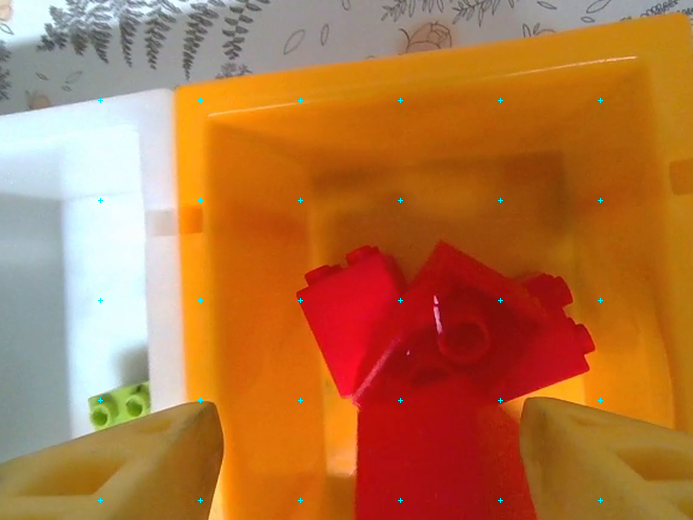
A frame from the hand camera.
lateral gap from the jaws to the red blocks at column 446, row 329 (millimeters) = 21 to the right
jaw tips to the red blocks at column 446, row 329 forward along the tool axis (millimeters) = 38
